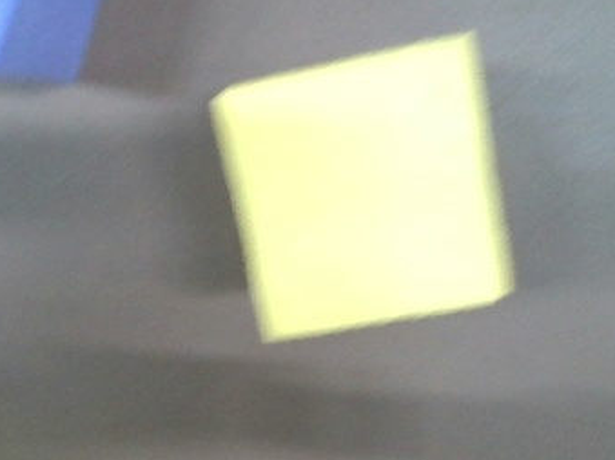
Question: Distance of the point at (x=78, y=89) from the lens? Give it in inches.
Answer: roughly 8.9 in

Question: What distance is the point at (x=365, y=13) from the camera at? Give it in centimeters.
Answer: roughly 21.9 cm

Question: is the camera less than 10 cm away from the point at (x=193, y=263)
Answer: no

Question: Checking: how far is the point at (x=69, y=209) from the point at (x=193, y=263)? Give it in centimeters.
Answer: roughly 4.6 cm

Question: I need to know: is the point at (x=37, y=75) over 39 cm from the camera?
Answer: no

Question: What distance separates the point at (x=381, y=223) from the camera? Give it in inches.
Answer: roughly 6.6 in

